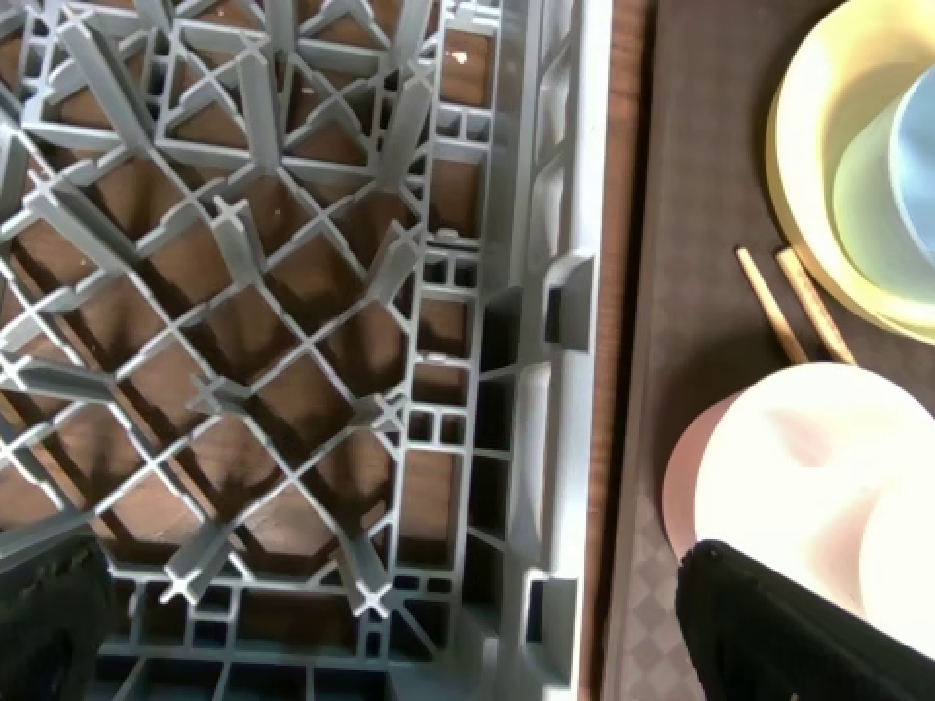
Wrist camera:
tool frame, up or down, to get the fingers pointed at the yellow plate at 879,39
Up
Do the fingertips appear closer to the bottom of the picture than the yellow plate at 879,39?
Yep
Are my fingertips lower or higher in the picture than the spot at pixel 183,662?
Higher
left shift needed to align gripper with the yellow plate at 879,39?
Nope
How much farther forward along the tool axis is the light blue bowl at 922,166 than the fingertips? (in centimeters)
24.8 centimeters
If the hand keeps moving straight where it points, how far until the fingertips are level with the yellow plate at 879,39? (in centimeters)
28.4 centimeters
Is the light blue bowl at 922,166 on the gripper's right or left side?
Right
